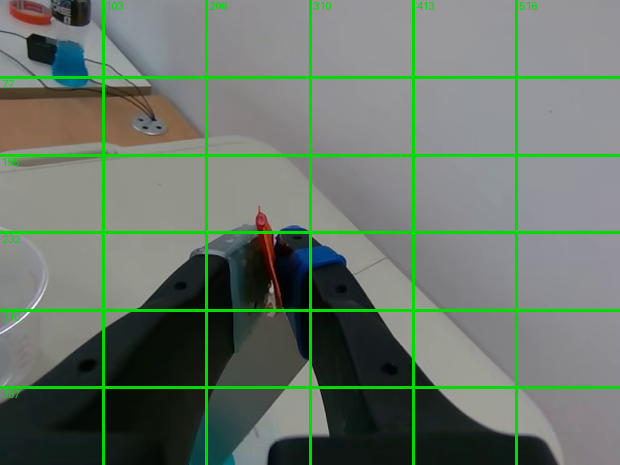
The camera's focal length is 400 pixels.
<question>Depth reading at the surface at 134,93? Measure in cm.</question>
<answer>96.2 centimeters</answer>
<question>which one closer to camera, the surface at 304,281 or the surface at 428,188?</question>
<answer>The surface at 304,281</answer>
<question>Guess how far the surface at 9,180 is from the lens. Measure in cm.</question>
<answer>36.9 centimeters</answer>
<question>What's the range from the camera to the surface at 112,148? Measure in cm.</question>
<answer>46.5 centimeters</answer>
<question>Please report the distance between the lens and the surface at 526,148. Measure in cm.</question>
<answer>48.5 centimeters</answer>
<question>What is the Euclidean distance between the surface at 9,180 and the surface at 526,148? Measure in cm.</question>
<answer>55.7 centimeters</answer>
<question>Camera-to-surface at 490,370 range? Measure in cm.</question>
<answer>42.5 centimeters</answer>
